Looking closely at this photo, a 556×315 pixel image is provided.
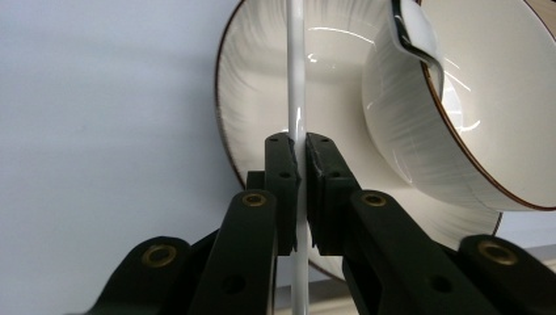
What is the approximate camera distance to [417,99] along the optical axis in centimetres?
10.4

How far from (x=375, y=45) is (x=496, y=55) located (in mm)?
84

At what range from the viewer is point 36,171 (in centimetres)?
11.3

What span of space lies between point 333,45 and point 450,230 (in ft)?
0.43

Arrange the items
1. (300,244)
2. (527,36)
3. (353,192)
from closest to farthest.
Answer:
(353,192) < (300,244) < (527,36)

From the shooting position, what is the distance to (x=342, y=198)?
7.8 centimetres

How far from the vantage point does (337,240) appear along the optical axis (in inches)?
3.19

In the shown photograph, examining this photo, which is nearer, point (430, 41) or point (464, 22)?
point (430, 41)

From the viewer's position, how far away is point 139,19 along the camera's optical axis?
0.480 ft

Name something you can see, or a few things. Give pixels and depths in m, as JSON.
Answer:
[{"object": "thin white stick", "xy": [295, 85], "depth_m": 0.116}]

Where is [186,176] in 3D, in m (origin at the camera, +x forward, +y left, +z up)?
(0.134, 0.043, -0.009)

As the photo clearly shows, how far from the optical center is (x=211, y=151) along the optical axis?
0.14 meters

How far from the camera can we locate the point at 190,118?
0.14 metres

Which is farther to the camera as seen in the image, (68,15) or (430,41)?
(68,15)

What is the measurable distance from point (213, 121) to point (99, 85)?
5.4 cm

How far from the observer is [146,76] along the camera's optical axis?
0.14 metres

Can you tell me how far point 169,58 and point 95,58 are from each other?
1.32 inches

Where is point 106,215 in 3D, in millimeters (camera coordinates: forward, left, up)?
(118, 72, -24)
